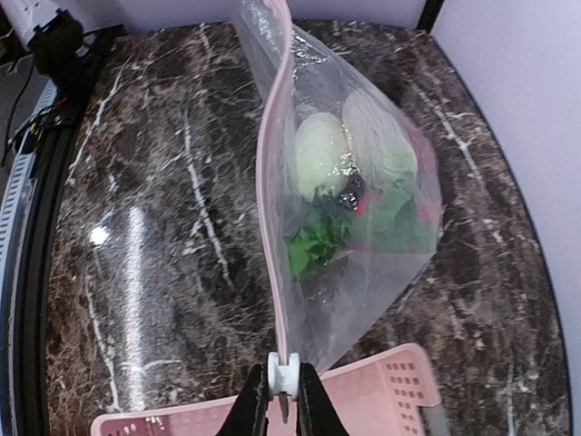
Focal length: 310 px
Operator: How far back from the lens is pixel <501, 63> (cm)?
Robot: 42.7 cm
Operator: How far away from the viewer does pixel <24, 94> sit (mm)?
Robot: 446 mm
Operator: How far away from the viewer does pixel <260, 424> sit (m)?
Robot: 0.066 m
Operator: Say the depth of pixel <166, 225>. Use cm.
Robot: 35.6 cm
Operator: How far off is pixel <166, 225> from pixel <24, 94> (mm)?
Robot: 473 mm
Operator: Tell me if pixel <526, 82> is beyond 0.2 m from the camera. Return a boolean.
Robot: true
